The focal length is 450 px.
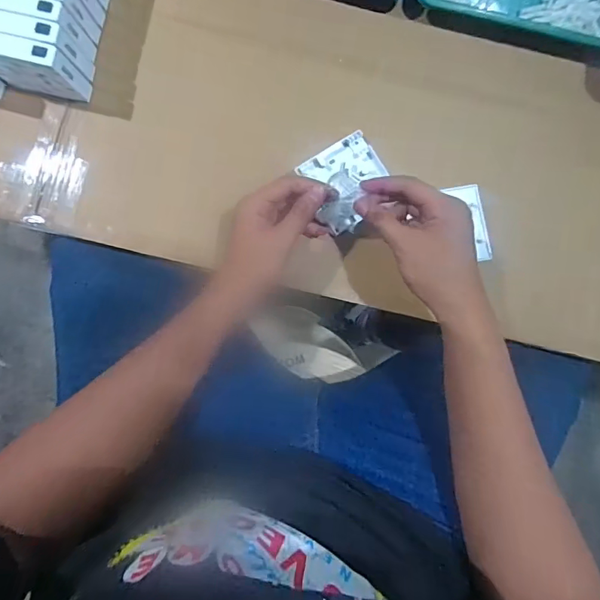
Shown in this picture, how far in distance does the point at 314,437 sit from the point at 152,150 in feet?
1.22

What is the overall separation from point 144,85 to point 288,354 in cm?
36.4

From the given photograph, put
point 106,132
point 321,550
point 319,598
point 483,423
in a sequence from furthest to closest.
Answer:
point 106,132 → point 483,423 → point 321,550 → point 319,598

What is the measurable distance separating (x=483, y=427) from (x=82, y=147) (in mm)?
490

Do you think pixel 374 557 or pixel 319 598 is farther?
pixel 374 557

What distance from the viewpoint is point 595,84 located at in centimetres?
50.4

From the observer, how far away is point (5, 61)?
423mm

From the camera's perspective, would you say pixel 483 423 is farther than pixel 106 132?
No

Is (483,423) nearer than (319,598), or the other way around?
(319,598)

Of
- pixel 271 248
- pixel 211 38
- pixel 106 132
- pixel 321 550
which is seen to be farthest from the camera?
pixel 211 38

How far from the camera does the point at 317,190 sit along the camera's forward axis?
41.3 centimetres

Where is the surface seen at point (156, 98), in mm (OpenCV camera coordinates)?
(-169, -240, 508)

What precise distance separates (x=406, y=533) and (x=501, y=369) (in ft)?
0.51

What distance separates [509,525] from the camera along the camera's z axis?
371mm

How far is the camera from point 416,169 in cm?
80.3

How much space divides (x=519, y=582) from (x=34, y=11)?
0.63 metres

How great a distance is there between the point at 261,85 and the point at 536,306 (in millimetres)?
455

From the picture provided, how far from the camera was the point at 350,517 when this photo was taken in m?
0.40

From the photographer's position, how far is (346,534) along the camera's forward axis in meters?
0.38

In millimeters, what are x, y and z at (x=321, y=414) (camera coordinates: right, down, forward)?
(22, 110, 471)

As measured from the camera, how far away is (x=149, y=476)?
40.0 cm

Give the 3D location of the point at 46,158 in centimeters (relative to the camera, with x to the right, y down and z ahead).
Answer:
(-28.1, -16.0, 48.9)

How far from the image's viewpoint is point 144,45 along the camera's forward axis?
0.48 metres
